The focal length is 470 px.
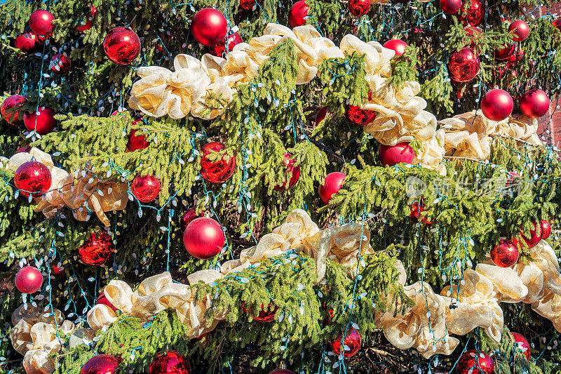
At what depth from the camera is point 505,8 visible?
3.03 m

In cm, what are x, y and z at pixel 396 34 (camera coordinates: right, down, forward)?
(72, -94, 291)

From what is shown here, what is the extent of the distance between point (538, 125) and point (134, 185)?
213 inches

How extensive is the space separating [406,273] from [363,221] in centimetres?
41

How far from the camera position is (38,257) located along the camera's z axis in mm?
2426

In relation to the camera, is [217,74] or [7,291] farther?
[7,291]

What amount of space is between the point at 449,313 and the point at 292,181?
912 mm

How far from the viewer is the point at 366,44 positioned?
220 centimetres

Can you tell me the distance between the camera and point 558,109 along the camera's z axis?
570 centimetres

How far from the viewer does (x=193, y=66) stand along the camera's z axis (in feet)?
7.12

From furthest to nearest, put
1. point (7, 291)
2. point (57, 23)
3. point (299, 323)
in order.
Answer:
point (7, 291)
point (57, 23)
point (299, 323)

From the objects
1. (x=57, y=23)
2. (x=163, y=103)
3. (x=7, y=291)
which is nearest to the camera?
(x=163, y=103)

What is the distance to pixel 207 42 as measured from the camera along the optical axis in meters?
2.24

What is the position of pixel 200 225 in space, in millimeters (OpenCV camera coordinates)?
(-336, 163, 1985)

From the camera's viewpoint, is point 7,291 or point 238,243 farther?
point 7,291

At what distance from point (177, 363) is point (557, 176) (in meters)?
1.98

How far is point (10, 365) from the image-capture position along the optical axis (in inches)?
106

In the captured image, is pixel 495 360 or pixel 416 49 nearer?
pixel 495 360

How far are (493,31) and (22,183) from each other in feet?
8.43

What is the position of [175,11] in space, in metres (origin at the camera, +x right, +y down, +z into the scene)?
(-0.53, -0.89, 2.38)

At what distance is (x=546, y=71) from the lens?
2.96 m

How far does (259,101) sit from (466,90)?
1.59m

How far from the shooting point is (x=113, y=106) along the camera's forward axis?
2.70 meters
